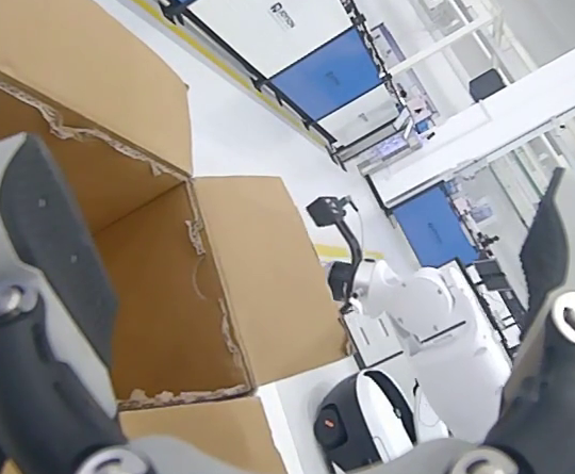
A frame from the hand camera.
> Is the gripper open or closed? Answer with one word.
Open
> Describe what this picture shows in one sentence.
A tilted view past two gripper fingers shows an open cardboard box beside a white robot with a black gripper, in a bright lab-like room with blue and white panels.
> Can you tell how far the surface at <453, 53> is from the camera, in m? Roughly is fine.
Approx. 7.8m.
> Between the surface at <396, 157> and the surface at <294, 179>, what's closest to the camera?
The surface at <294, 179>.
> Determine the distance from the surface at <396, 157> to the spot at <137, 235>. (Unit: m) Roughly is fine.
Approx. 6.9m.
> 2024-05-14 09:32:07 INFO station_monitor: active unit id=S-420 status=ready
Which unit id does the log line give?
The log line gives the unit id S-420.
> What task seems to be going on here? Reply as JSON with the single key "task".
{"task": "reaching toward or working at an open cardboard box"}
> the depth at the spot at <137, 235>, in m? Roughly is fine.
Approx. 0.6m.
